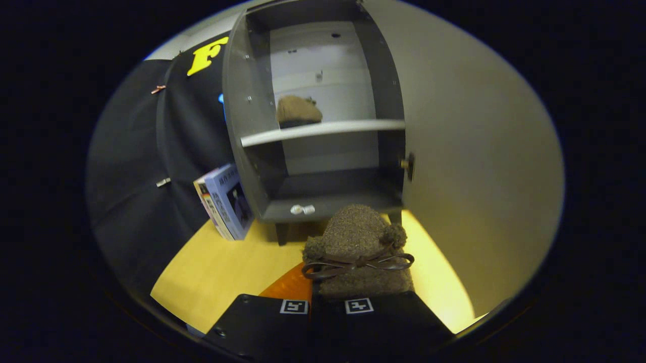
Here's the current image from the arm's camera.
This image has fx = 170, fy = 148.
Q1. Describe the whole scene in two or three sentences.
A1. A small dark grey cabinet with an open front and a light-coloured shelf stands on a yellowish surface, with a brown item on the shelf. A fuzzy brown object with a dark bow is at the gripper in front of it, and a couple of books stand to the left. Black fabric with a yellow letter hangs behind the books, and a plain pale wall is on the right.

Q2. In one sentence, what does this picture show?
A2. A wide-angle view from a gripper shows a fuzzy brown object with a bow in front of a small open grey cabinet, with books beside it.

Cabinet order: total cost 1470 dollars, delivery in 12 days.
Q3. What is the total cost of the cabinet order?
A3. 1470 dollars

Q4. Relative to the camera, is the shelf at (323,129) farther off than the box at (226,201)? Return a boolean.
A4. False

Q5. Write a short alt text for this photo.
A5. Fisheye view of a gripper with a fuzzy brown item near a small grey cabinet.

